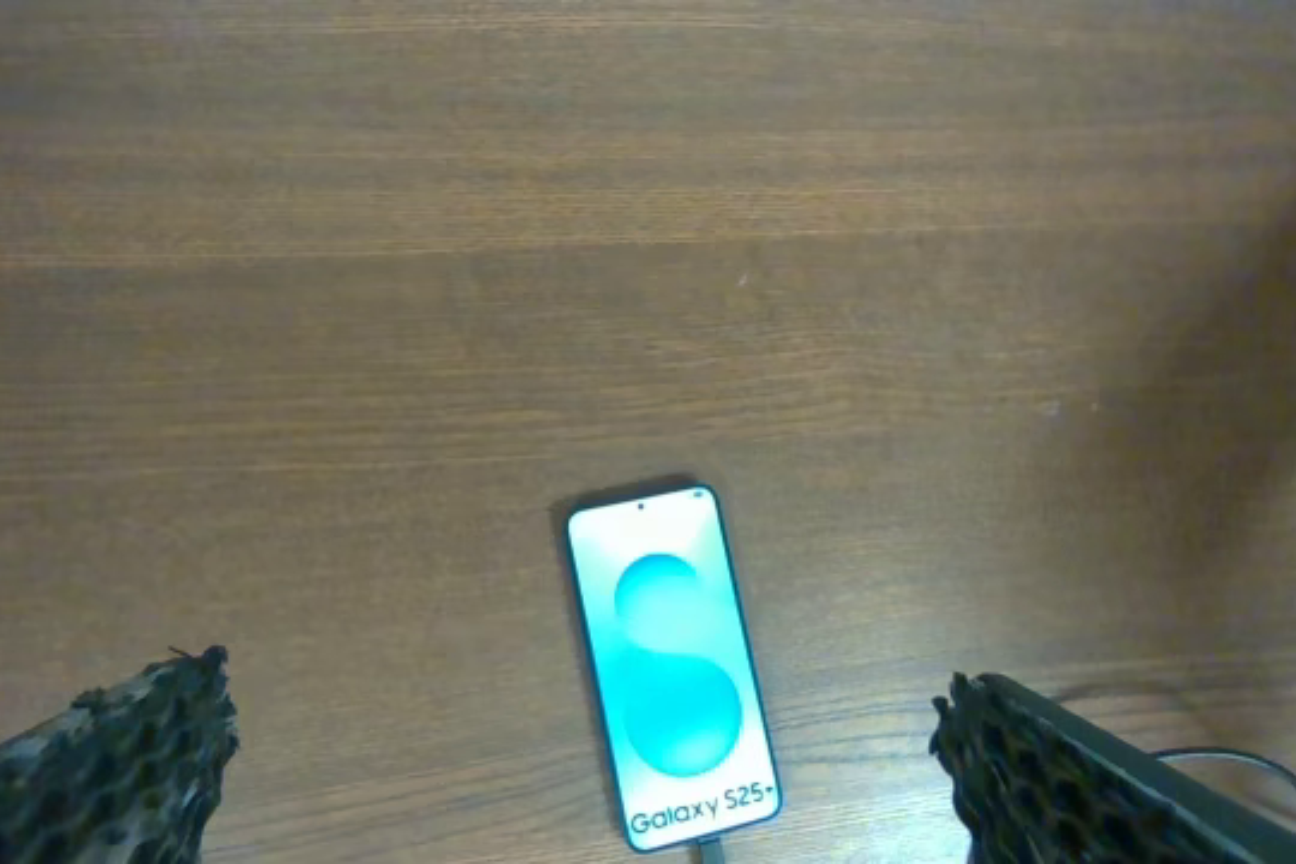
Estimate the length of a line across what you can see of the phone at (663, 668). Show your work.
True size: about 7.4 cm
Opposite edges: (596, 683), (749, 651)
Size in the image = sqrt((749 - 596)^2 + (683 - 651)^2) = 156 px
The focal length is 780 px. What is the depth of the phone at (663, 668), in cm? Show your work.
Depth = focal length * true size / size in the image = 780 * 7.4 / 156 = 37.0 cm
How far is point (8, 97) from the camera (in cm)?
36.2
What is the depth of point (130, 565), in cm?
34.1
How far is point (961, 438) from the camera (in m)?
0.413
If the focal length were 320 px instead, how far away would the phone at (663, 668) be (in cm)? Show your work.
Depth = focal length * true size / size in the image = 320 * 7.4 / 156 = 15.2 cm
